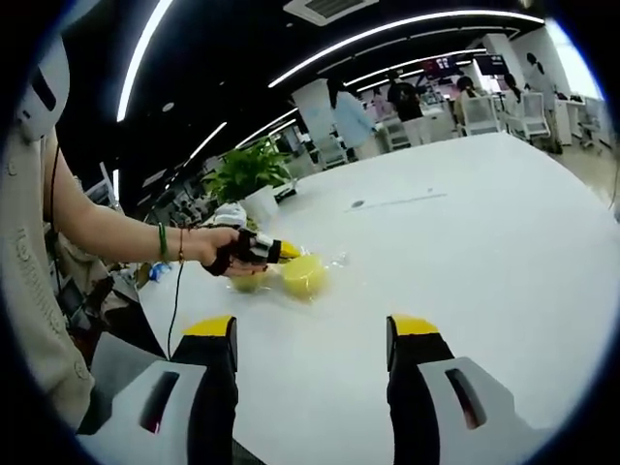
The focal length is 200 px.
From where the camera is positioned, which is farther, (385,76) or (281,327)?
(385,76)

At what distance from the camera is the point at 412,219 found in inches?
15.42

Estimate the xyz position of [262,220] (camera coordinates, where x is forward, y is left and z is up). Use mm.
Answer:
(840, 205, 35)

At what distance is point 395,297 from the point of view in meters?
0.254

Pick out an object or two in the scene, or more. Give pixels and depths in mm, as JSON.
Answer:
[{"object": "potted green plant", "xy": [247, 174], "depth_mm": 758}, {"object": "counter", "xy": [484, 223], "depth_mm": 267}]

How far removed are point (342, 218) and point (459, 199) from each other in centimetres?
30.8

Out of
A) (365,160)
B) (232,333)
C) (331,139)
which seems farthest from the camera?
(331,139)

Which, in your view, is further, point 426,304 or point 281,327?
point 281,327

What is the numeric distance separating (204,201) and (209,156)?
128.5 cm

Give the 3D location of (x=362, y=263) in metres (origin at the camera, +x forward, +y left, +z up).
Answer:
(0.350, -0.091, -0.062)

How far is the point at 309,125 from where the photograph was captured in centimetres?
504.3

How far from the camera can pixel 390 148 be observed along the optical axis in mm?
2866

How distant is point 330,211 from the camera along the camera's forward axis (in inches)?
24.48

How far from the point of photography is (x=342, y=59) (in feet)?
12.809

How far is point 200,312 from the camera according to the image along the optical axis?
1.416 ft

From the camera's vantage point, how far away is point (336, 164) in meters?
3.447

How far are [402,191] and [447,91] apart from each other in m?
3.137

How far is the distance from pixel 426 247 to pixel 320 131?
5421mm
